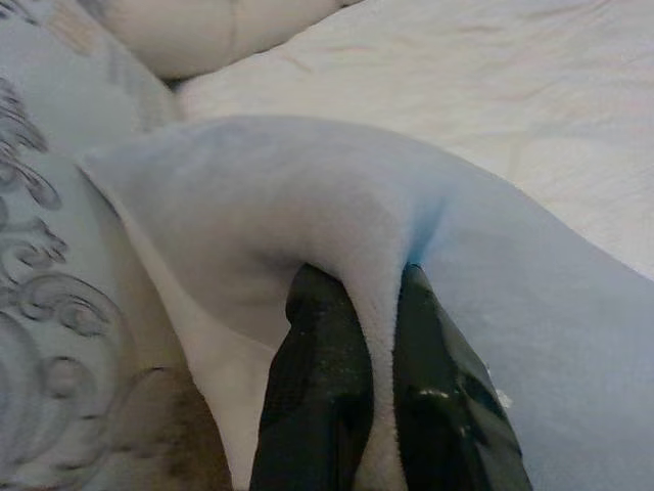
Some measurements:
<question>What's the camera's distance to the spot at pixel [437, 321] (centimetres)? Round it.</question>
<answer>~7 centimetres</answer>
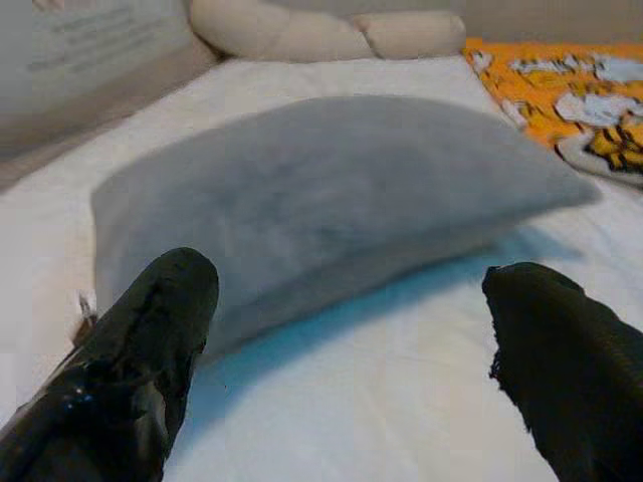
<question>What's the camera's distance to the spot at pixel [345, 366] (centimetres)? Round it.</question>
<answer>~32 centimetres</answer>
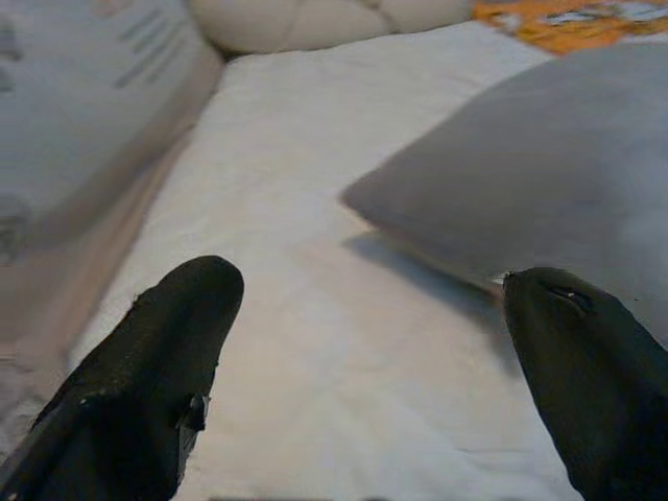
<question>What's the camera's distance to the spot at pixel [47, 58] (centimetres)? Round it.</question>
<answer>~46 centimetres</answer>
